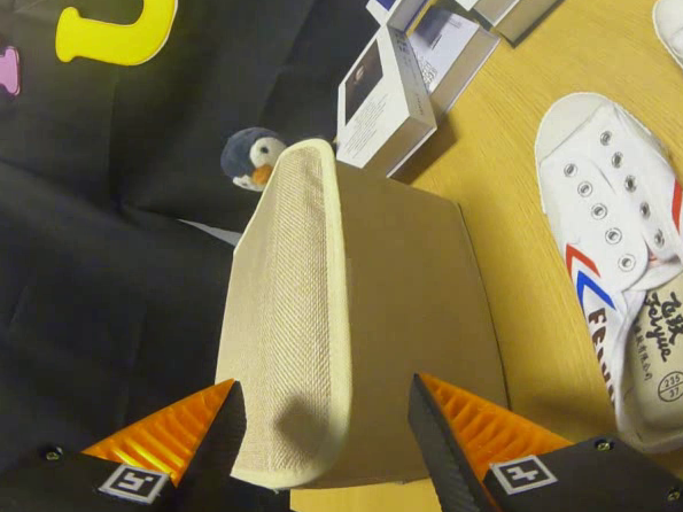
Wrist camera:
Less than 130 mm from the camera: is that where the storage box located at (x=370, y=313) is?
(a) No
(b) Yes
(a) No

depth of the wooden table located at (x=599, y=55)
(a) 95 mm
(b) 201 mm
(b) 201 mm

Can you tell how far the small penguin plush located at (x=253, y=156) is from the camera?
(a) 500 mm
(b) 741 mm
(a) 500 mm

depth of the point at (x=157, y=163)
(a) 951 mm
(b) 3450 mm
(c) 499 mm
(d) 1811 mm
(a) 951 mm

